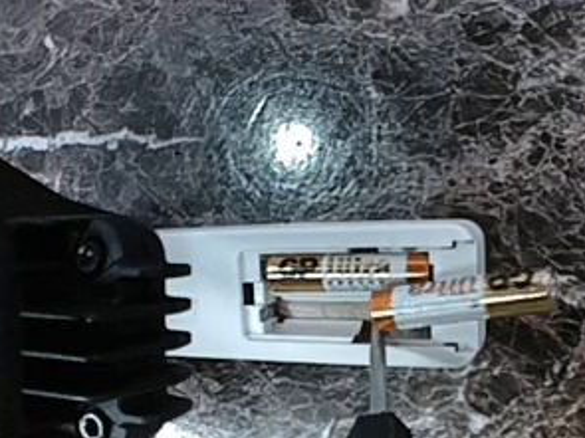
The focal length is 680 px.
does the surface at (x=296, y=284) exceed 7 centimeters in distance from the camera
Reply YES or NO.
YES
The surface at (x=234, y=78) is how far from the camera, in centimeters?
21.4 centimeters
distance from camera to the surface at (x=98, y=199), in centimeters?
23.0 centimeters
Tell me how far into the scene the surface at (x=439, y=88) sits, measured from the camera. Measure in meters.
0.187 meters
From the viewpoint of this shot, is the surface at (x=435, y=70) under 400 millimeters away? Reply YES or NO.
YES
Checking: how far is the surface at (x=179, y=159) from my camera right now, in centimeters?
21.8 centimeters
